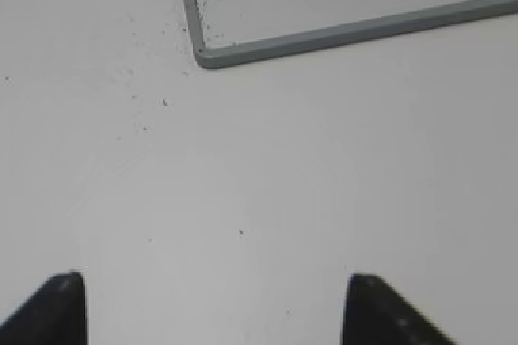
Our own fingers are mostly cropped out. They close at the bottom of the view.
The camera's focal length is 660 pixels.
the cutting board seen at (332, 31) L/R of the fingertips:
Right
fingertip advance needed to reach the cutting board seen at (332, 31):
12 inches
